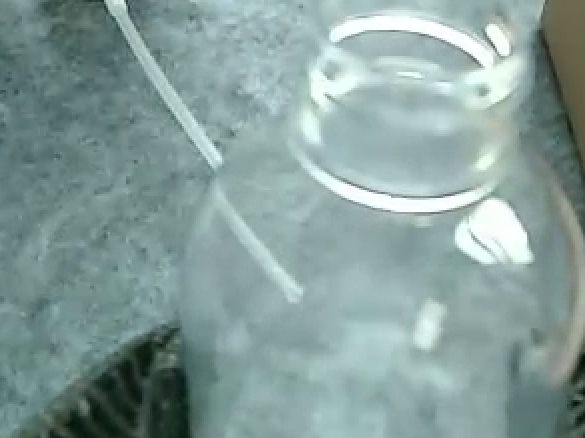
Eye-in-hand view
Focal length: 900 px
(1) I'm wondering how far the surface at x=125, y=197 is from the surface at x=147, y=311. Use inches.
Solution: roughly 1.1 inches
(2) Estimate the distance from the camera to the surface at x=147, y=311. Use inches.
Solution: It's roughly 7.2 inches from the lens.
(3) From this vantage point, how far off is the surface at x=309, y=13 in inches?
Solution: 8.6 inches or so.
(4) The surface at x=153, y=313 — depth in inches?
Solution: I'd estimate 7.2 inches.
(5) distance from camera to the surface at x=531, y=71 in inches?
Solution: The depth is 8.3 inches.
(6) How far is the surface at x=43, y=235 located from the surface at x=153, y=313 in inches?
Solution: That's roughly 1.2 inches.
(7) Estimate the true distance between the surface at x=583, y=35 and the surface at x=309, y=13. Use inches.
Solution: Straight line: 2.6 inches.
